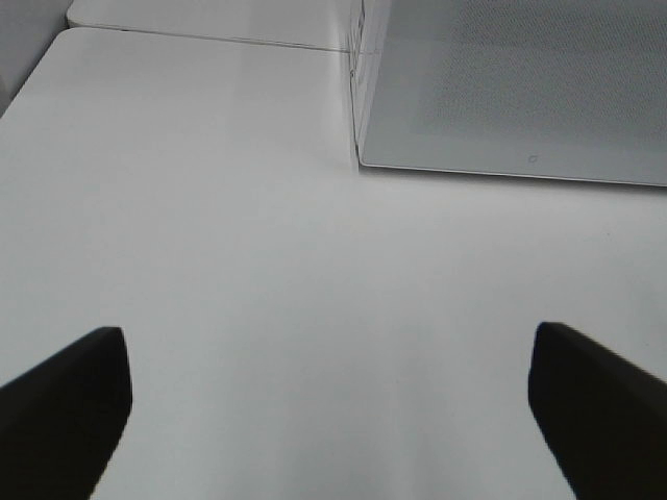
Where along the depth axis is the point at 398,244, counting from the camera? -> About 44.1cm.
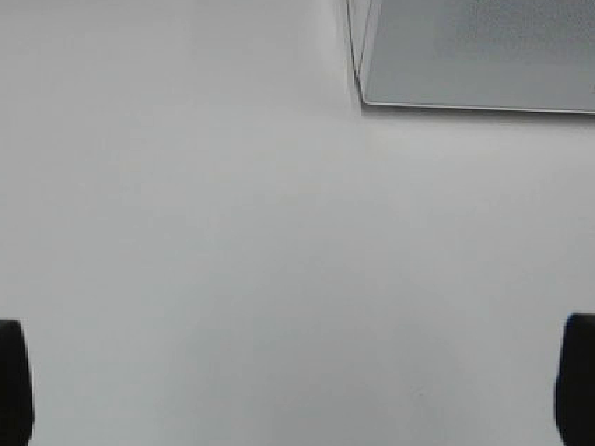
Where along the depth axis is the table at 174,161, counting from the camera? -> About 47.0cm.
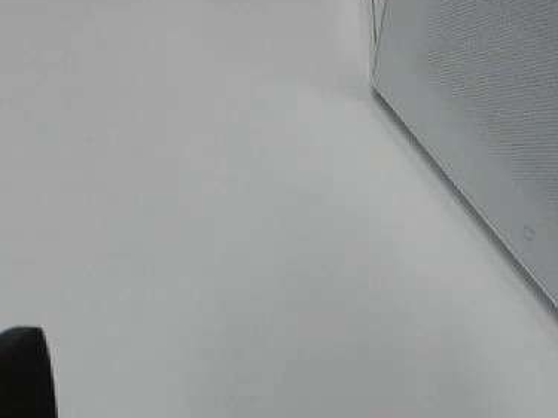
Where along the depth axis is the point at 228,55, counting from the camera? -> About 52.7cm.
